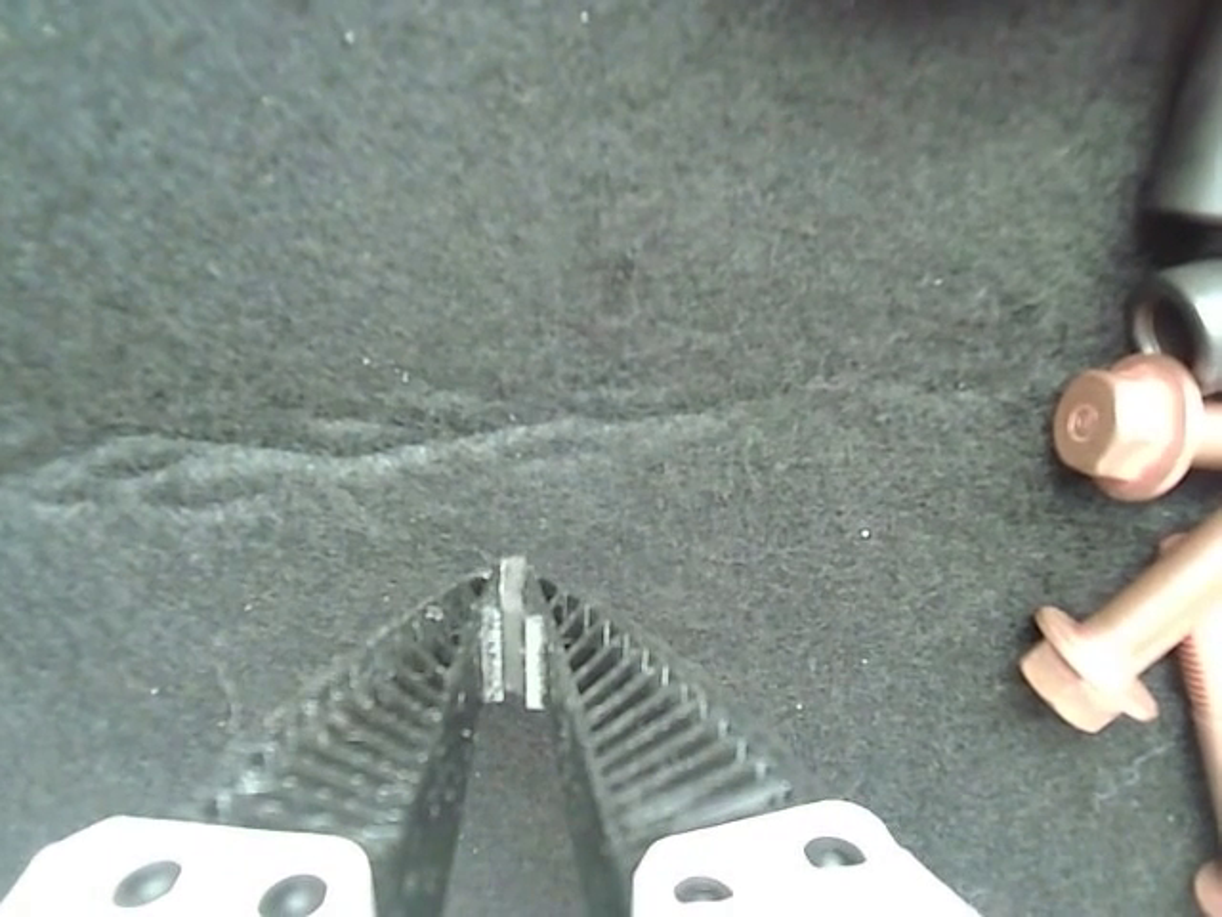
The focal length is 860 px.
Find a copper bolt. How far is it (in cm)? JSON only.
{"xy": [1135, 425], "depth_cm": 11.3}
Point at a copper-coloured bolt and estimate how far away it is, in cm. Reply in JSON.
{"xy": [1089, 663], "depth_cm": 12.2}
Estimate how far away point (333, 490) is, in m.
0.14
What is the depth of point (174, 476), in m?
0.14
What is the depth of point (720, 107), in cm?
11.6
